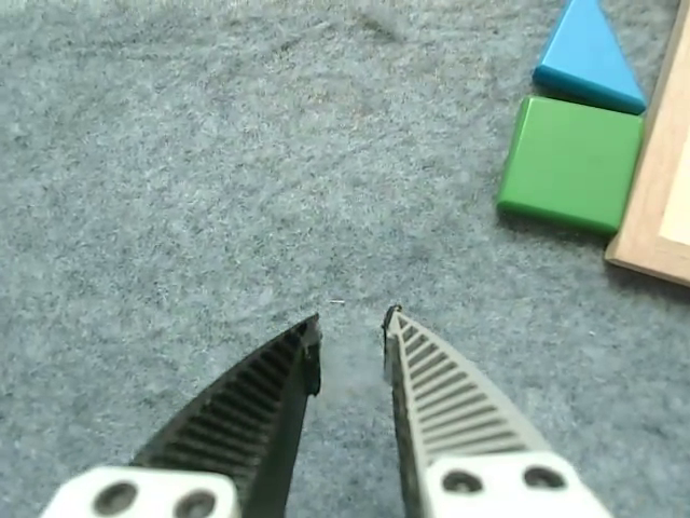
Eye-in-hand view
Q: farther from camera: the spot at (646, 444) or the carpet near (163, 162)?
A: My answer is the carpet near (163, 162).
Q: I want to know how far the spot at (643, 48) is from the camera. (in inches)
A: It's about 6.0 in away.
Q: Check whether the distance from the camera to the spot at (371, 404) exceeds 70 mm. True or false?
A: True
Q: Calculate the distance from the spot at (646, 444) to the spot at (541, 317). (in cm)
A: Around 4.6 cm.
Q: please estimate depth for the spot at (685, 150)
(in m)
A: I'd say 0.141 m.
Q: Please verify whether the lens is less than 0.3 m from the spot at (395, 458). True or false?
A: True
